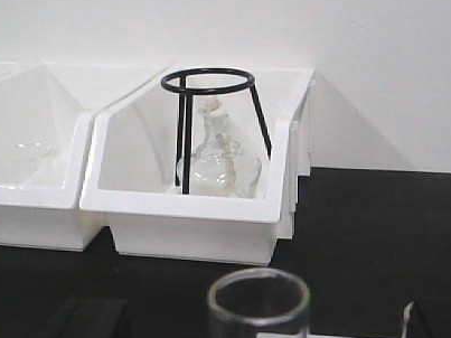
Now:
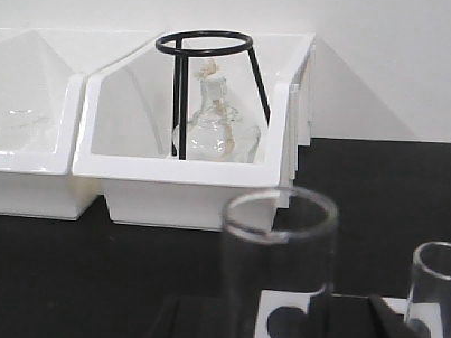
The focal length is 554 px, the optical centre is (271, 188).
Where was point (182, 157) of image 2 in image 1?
[186, 191]
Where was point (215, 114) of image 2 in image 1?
[218, 148]
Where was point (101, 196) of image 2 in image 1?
[106, 227]
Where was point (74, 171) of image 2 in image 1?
[81, 206]
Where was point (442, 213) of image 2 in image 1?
[439, 244]
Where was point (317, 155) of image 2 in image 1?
[317, 184]
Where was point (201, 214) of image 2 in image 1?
[204, 245]
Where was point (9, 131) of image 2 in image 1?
[17, 163]
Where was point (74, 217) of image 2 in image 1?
[80, 248]
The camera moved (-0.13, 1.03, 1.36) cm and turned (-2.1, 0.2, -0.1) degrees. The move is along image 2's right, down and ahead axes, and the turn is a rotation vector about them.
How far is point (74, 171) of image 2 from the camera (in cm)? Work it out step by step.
In image 1: (81, 206)
Lens distortion: small
With the camera's turn undone = (81, 206) rotated by (2.1, -0.2, 0.1) degrees = (79, 185)
Disparity in y = 185 - 171 = 14 px
Pixels from centre = 185 - 188 = -3 px
Depth = (focal length * move down - pixels from centre * move ahead) / disparity = (554 * 1.03 - (-3) * 1.36) / 14 = (570.62 - (-4.08)) / 14 = 574.7 / 14 = 41.1 cm
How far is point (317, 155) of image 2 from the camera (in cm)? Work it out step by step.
In image 1: (317, 184)
Lens distortion: small
With the camera's turn undone = (317, 184) rotated by (2.1, -0.2, 0.1) degrees = (315, 164)
Disparity in y = 164 - 155 = 9 px, too small to triangulate
Depth by eye ≈ 57.0 cm
